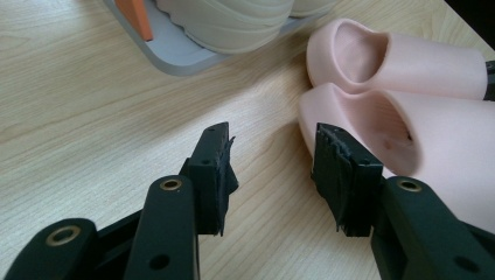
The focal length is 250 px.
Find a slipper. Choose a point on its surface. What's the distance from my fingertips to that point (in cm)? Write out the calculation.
Where the fingertips would meet: pixel (270, 154), depth ≈ 11.2 cm
Slipper: pixel (363, 60), depth ≈ 22.2 cm
Forward = object depth - fingertip depth = 22.2 - 11.2 = 11.0 cm
Right of the fingertips ≈ 9.3 cm
Down from the fingertips ≈ -7.7 cm
Total distance = √(forward² + right² + down²) = √(11.0² + 9.3² + (-7.7)²) = 16.3 cm
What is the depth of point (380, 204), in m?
0.072
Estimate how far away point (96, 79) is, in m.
0.168
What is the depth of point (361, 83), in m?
0.205
